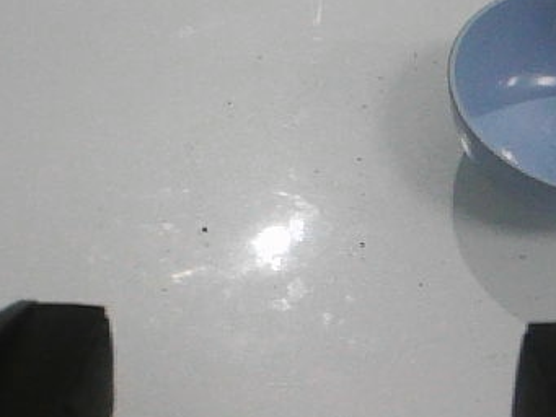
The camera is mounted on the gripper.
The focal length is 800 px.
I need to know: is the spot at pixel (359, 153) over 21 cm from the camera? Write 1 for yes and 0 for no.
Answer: 1
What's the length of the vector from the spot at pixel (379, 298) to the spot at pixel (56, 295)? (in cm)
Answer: around 15.0 cm
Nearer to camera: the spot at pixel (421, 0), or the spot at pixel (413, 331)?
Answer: the spot at pixel (413, 331)
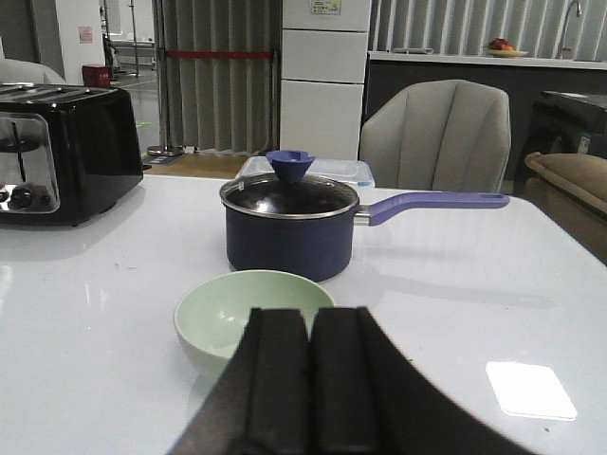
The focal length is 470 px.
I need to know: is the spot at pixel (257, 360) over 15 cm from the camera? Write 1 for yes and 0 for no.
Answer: 0
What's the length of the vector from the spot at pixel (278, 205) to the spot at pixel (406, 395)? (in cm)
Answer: around 47.1 cm
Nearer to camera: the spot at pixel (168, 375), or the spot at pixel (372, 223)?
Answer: the spot at pixel (168, 375)
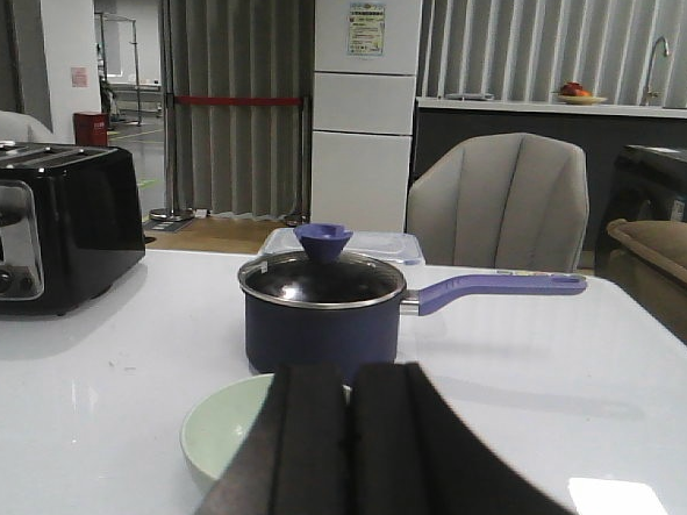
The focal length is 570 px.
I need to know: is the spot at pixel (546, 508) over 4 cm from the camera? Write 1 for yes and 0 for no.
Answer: 1
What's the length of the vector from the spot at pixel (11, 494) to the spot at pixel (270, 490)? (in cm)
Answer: around 41.0 cm
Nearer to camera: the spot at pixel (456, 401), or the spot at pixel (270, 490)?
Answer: the spot at pixel (270, 490)
